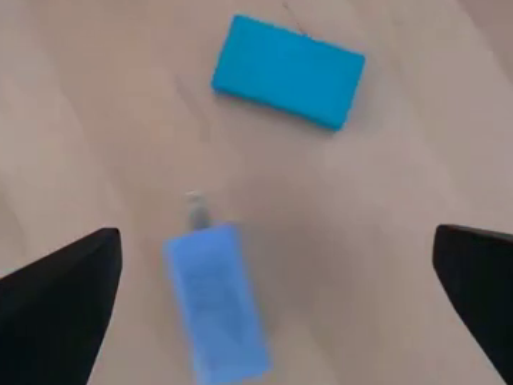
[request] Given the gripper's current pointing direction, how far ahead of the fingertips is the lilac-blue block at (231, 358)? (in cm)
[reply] 3.3 cm
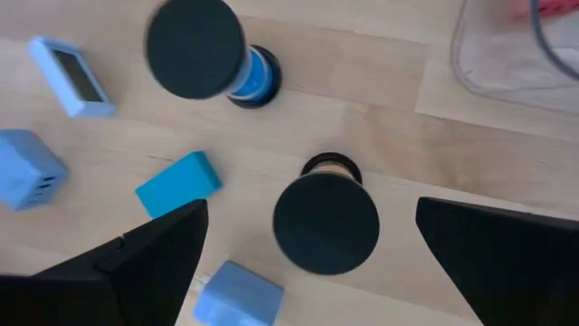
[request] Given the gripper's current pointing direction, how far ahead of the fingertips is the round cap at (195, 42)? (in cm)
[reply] 4.1 cm
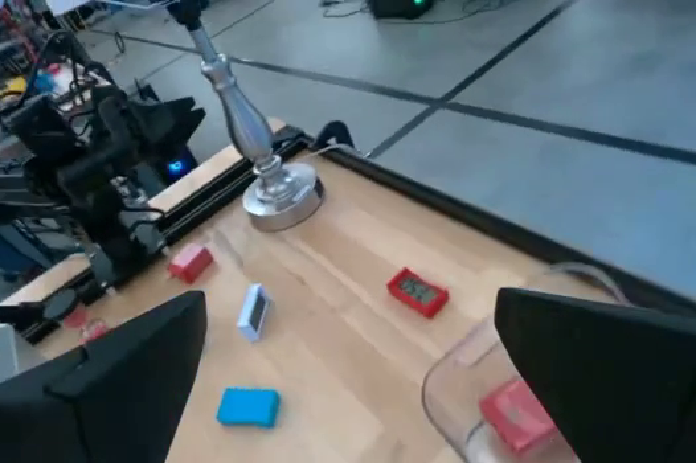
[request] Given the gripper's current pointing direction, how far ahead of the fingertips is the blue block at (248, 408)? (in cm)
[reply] 25.6 cm
